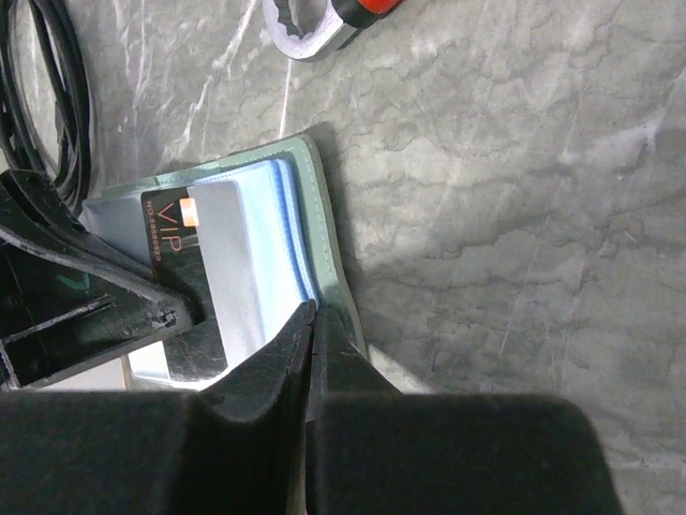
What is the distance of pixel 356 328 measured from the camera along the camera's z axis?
0.15 metres

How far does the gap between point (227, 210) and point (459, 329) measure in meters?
0.09

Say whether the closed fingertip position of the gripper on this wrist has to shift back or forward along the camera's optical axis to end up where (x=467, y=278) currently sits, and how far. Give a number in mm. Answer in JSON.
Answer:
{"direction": "back", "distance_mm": 33}

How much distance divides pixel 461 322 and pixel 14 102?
1.247ft

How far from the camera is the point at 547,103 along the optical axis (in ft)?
0.31

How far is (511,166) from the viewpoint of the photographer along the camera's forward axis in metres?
0.10

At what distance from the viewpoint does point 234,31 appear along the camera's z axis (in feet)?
0.51

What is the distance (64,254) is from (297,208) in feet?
0.37

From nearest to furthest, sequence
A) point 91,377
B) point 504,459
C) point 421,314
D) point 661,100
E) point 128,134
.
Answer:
point 504,459 → point 661,100 → point 421,314 → point 128,134 → point 91,377

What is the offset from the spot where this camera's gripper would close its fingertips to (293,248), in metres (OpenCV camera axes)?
(-0.007, -0.021, 0.000)

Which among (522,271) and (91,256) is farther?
(91,256)

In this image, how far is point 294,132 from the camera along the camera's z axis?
5.82 inches

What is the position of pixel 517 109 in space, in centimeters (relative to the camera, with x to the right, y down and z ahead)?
(3.7, -3.1, 9.8)

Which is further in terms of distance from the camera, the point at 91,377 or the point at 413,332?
the point at 91,377

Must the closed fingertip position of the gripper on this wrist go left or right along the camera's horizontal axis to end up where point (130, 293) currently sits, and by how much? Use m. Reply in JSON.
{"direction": "left", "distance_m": 0.081}

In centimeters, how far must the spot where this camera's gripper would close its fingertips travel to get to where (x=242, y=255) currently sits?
3.9

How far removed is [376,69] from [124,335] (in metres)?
0.15

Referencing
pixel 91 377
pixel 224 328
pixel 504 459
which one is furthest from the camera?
pixel 91 377

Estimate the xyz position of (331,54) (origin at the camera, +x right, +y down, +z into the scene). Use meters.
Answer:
(-0.003, -0.057, 0.129)

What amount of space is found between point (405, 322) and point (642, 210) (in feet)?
0.22

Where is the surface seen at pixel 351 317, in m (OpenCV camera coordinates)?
(0.002, 0.018, 0.145)

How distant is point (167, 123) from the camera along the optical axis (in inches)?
7.99

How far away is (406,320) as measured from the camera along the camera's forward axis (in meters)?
0.13

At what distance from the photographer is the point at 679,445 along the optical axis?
0.09 metres

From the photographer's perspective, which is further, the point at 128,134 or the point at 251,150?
the point at 128,134

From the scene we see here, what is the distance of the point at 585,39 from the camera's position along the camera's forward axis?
8.6 cm

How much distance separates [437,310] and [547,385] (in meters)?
0.03
